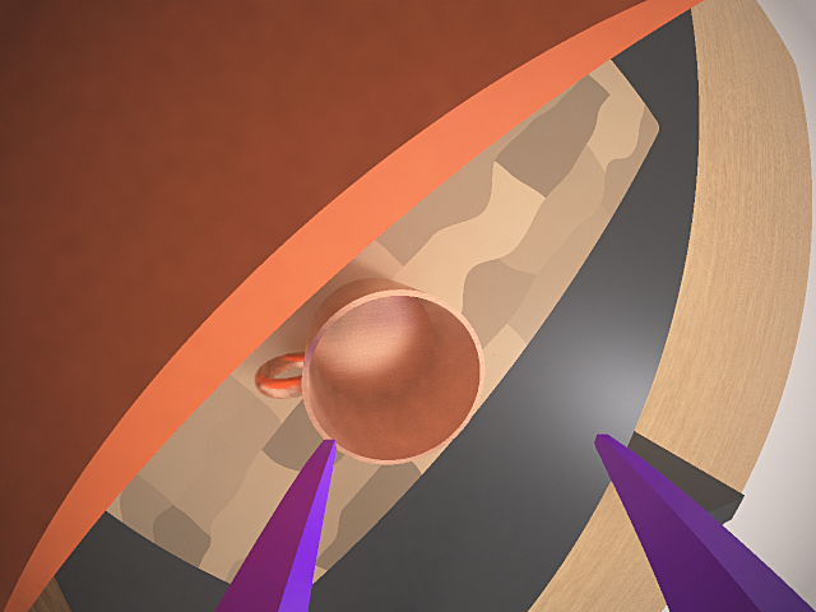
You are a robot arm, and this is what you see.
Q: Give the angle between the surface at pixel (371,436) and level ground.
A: 90°
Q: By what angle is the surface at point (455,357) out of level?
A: 90°
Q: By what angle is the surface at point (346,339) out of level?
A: 0°
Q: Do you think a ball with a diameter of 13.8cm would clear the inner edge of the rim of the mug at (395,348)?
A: Nope
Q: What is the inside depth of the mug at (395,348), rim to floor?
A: 7.2cm
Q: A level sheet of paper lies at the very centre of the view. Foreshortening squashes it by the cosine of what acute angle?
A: 16°
